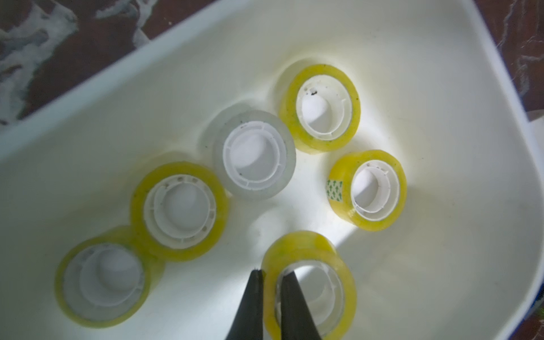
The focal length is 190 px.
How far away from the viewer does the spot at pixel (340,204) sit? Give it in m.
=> 0.12 m.
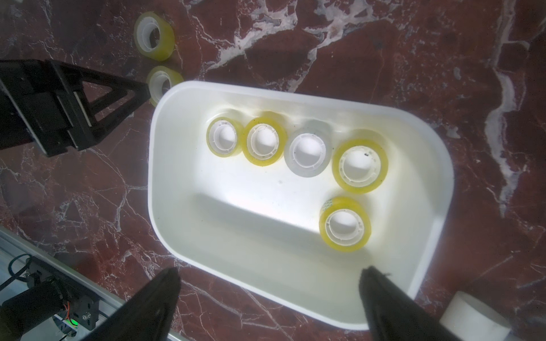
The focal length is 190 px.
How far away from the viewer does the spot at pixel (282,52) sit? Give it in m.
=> 0.20 m.
